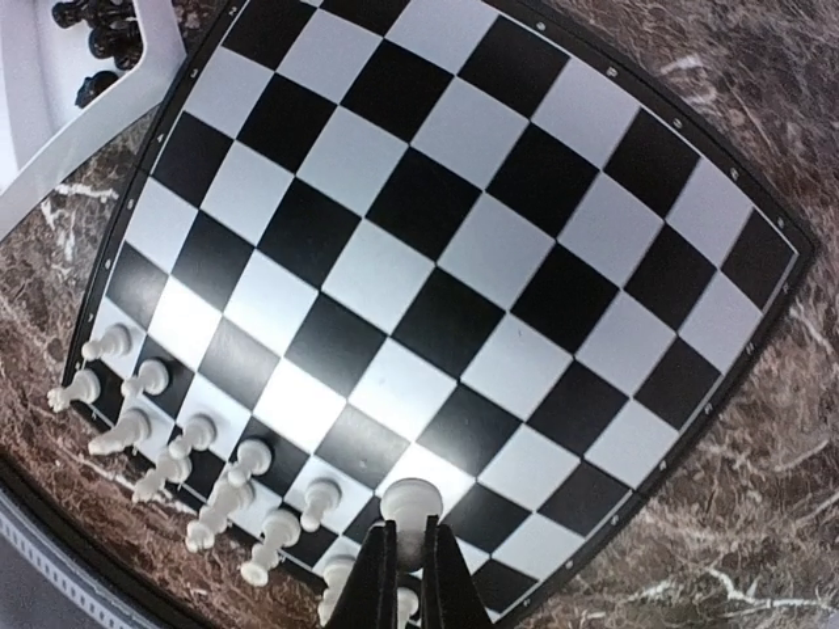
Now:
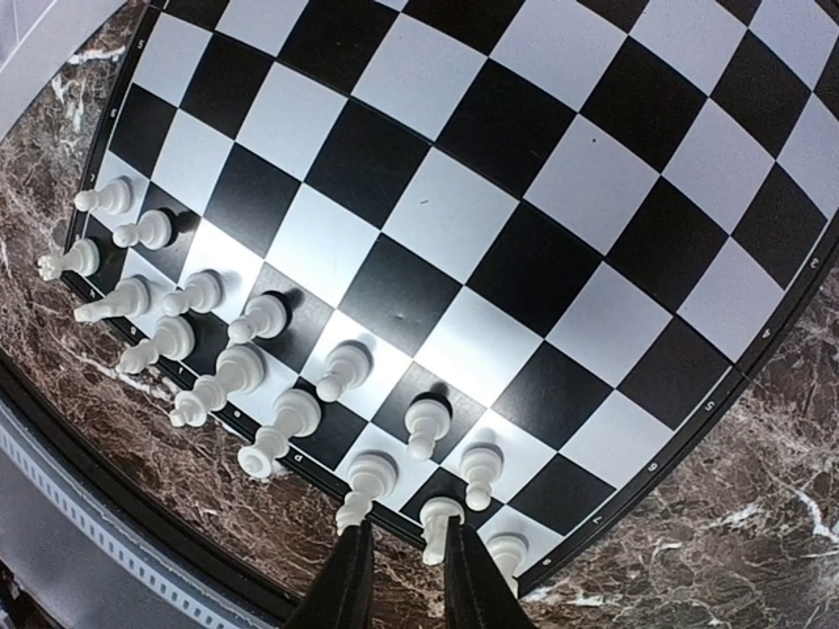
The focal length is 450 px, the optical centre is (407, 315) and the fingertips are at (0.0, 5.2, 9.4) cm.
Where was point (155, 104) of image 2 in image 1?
[148, 265]
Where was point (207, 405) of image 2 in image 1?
[214, 531]
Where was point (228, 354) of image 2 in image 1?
[224, 484]
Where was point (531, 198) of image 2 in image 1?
[466, 380]
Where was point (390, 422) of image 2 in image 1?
[357, 535]
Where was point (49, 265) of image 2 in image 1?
[59, 399]
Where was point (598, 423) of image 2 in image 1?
[521, 536]
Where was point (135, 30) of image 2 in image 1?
[125, 186]
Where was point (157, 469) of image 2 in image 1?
[151, 556]
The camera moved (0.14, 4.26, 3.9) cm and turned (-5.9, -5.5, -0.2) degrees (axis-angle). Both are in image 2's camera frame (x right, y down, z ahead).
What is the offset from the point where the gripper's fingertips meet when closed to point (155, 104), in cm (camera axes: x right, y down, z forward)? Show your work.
In image 1: (148, 265)
Lens distortion: too large to triangulate
Estimated depth ≈ 14.5 cm
Right of the camera ≈ -10.0 cm
Down from the camera ≈ -8.3 cm
From the fingertips = (right, down, depth) − fingertips = (-10.0, -8.3, 14.5) − (0.0, 5.2, 9.4) = (-10.0, -13.5, 5.1) cm
If I closed now, would that point be between the fingertips? no
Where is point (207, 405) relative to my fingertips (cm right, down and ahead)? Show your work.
In image 1: (214, 531)
Lens distortion: too large to triangulate
Estimated depth ≈ 13.6 cm
Right of the camera ≈ -6.6 cm
Down from the camera ≈ 3.0 cm
From the fingertips = (right, down, depth) − fingertips = (-6.6, 3.0, 13.6) − (0.0, 5.2, 9.4) = (-6.6, -2.2, 4.2) cm
If I closed now, would that point be between the fingertips? no
